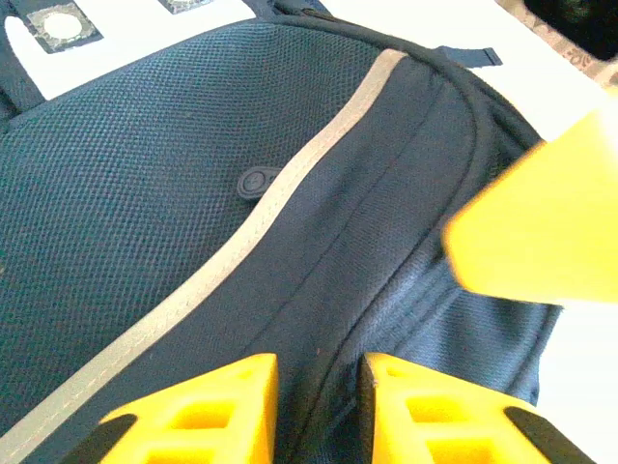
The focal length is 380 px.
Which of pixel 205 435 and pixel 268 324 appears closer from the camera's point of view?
pixel 205 435

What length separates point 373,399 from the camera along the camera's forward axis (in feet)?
0.242

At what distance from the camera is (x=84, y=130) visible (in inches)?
5.41

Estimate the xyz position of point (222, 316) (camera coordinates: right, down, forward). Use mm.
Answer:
(-26, 25, 110)

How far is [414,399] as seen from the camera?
0.228 ft

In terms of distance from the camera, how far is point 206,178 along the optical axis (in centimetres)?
14.2

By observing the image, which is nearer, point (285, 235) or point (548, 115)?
point (285, 235)

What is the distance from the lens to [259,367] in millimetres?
81

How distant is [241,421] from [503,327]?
0.298ft

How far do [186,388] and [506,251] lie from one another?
67mm

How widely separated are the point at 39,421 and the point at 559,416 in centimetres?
30.8

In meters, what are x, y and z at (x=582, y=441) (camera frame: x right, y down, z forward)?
(0.190, 0.146, 0.262)

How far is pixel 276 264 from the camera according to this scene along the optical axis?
0.375 ft

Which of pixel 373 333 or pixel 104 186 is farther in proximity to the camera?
pixel 104 186

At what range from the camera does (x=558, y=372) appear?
277 millimetres

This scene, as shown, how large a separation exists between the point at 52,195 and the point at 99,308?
0.141 ft

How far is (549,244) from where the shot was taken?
6.6cm
